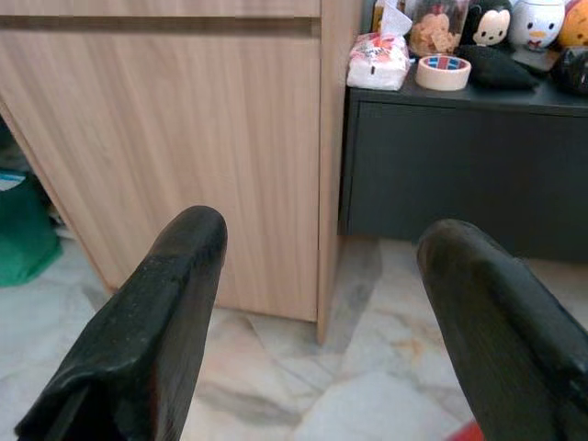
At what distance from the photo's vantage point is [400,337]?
0.943 meters

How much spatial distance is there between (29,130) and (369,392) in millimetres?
867

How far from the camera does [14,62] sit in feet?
1.894

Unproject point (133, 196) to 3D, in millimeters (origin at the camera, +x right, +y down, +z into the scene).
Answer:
(-315, -42, 722)

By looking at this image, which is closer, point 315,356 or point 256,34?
point 256,34

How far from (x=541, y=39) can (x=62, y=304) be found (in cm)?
138.2

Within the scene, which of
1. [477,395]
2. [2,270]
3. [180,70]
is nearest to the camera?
[477,395]

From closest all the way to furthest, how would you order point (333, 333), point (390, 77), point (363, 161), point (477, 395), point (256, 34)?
point (477, 395)
point (256, 34)
point (390, 77)
point (363, 161)
point (333, 333)

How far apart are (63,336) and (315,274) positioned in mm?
704

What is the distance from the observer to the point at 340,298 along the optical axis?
104.5 centimetres

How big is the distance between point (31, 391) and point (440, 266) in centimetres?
107.2

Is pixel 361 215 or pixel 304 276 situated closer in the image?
pixel 304 276

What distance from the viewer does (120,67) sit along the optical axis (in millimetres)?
542

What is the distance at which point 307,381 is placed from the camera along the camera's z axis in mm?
859

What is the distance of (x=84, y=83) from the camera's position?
1.884ft

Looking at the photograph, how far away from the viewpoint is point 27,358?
3.010 ft

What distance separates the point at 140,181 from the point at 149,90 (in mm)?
195

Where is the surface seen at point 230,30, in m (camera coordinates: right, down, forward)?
(-0.084, -0.239, 0.474)

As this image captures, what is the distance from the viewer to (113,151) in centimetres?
65.6

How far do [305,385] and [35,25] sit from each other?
0.834 metres

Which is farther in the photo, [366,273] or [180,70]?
[366,273]

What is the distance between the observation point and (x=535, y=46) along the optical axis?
2.704 feet

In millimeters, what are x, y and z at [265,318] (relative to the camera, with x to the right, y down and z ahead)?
(-80, 269, 995)
